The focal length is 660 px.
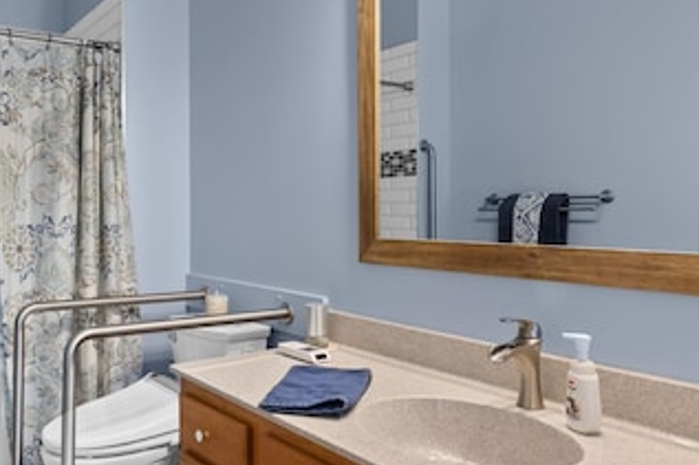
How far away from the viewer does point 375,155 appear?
6.03 ft

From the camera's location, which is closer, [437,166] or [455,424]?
[455,424]

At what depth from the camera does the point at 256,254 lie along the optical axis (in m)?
2.34

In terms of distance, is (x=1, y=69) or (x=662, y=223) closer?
(x=662, y=223)

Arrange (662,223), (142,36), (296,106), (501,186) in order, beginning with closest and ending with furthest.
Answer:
(662,223), (501,186), (296,106), (142,36)

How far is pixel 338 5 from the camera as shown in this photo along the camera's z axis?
1949 mm

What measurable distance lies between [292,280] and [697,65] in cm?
130

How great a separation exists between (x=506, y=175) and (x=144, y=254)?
164 centimetres

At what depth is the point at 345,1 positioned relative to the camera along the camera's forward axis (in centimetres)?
193

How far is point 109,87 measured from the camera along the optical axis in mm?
2494

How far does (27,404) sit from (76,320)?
0.36 meters

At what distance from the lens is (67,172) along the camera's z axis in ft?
7.94

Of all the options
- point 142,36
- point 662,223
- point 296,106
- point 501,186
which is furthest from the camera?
point 142,36

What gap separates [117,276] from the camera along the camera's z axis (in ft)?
8.17

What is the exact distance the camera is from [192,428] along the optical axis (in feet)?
5.33

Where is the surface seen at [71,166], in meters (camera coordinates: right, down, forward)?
(-1.08, -0.26, 2.43)

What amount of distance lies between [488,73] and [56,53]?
1703mm

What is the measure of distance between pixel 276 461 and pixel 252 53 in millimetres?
1480

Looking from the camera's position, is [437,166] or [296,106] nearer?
[437,166]

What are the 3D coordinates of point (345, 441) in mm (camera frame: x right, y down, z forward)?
(-15, 372, 1204)

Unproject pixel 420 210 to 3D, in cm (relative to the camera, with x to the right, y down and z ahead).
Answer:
(17, -6, 173)

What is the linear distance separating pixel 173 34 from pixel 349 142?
46.8 inches

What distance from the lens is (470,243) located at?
162 centimetres
